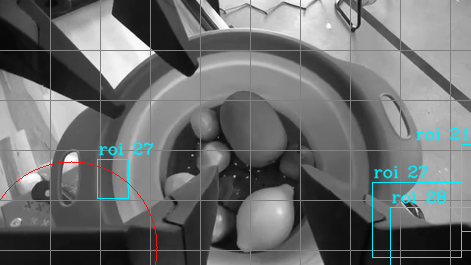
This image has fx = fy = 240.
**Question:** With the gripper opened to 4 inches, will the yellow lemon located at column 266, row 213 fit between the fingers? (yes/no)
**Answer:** Yes

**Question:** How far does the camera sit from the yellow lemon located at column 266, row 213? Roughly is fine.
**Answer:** Roughly 7 inches from the viewpoint.

